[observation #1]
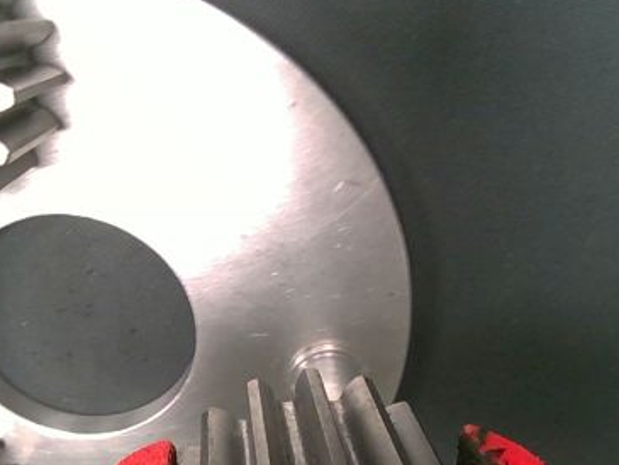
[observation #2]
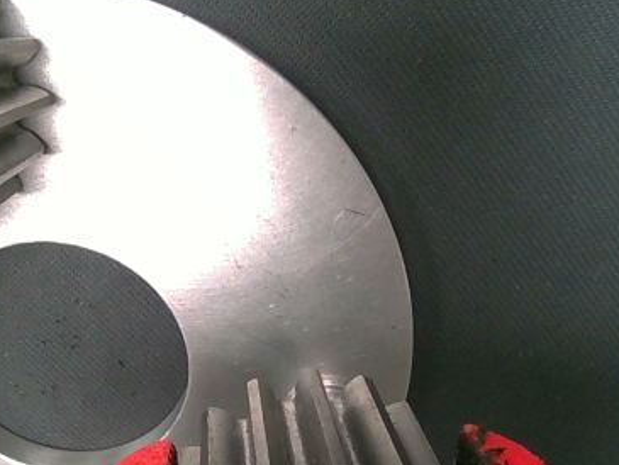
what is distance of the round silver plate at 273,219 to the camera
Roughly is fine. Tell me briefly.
Roughly 12 centimetres.

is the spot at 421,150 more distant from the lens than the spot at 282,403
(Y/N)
Y

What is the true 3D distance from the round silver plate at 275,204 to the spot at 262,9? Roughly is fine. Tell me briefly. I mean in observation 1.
Looks like 4 centimetres.

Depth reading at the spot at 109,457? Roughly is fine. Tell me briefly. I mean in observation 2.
Approximately 13 centimetres.

